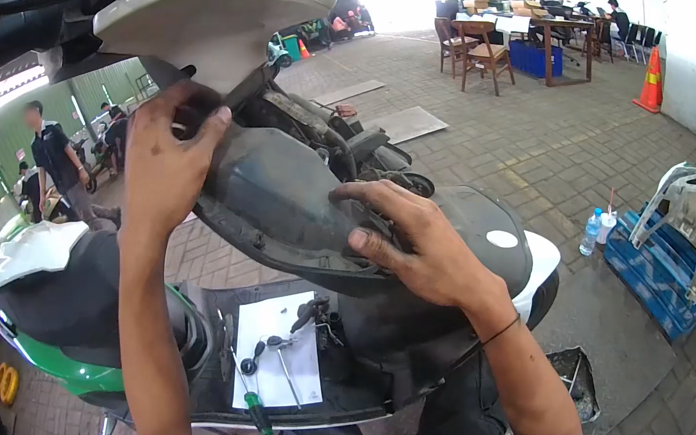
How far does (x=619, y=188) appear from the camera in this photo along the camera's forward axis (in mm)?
1157

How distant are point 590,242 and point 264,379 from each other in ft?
4.222

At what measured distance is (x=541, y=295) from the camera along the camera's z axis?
2.043 ft

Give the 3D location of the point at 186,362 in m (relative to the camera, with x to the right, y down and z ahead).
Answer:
(-0.395, 0.353, 0.583)

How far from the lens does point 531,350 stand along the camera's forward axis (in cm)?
22.4

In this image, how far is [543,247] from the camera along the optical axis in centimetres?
57.4

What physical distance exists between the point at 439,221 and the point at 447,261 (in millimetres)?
36

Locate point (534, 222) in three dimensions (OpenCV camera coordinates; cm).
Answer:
(86.8, 2.3, 118.8)

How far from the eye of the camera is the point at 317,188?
0.276 m

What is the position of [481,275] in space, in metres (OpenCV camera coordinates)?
(0.118, 0.052, 0.240)

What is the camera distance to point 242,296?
782 millimetres

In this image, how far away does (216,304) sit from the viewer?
2.493ft

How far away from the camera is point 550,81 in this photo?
7.946ft

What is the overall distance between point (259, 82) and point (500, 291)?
1.067 ft

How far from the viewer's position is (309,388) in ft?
1.716
